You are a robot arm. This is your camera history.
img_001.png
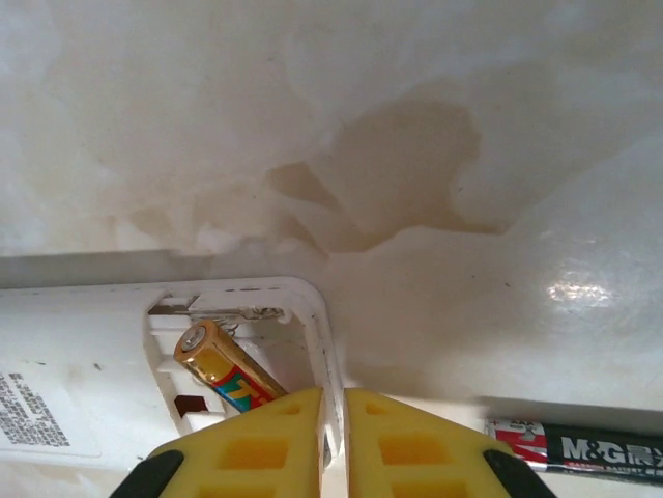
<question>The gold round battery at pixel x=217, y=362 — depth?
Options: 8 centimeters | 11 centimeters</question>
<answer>8 centimeters</answer>
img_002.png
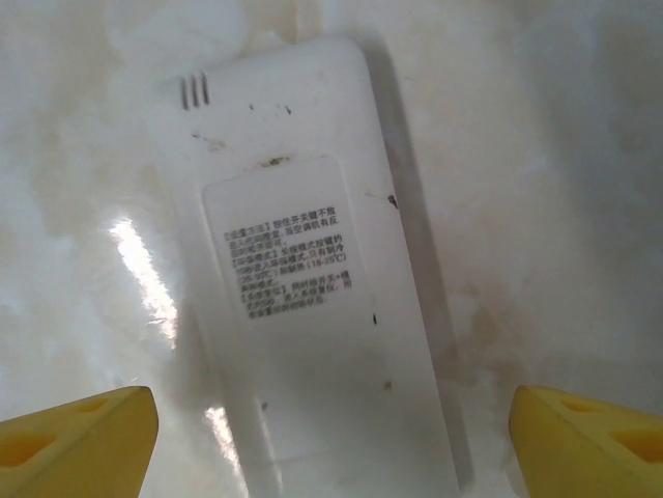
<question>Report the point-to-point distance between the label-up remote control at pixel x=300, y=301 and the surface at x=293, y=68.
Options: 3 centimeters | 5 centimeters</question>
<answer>5 centimeters</answer>
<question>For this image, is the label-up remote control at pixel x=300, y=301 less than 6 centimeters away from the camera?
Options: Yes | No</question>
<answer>No</answer>
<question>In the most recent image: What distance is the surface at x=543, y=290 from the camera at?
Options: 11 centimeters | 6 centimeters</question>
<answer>11 centimeters</answer>
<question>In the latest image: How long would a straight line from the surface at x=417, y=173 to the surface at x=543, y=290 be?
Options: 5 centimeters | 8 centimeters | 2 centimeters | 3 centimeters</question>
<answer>5 centimeters</answer>
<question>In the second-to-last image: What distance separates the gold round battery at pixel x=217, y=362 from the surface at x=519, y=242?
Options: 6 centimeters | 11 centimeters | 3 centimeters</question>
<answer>6 centimeters</answer>
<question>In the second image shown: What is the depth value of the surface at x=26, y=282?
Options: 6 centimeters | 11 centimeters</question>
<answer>11 centimeters</answer>
